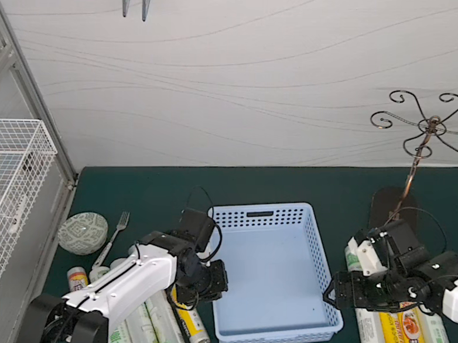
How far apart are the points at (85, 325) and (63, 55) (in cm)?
74.8
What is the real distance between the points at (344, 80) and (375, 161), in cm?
28.4
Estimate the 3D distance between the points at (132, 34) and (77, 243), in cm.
51.2
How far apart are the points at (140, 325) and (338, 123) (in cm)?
73.6
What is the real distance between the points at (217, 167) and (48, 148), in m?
0.524
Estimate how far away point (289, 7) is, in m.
0.918
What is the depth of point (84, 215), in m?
1.064
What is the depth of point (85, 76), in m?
1.018
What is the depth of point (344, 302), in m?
0.751
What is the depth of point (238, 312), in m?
0.938
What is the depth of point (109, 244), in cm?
106.2
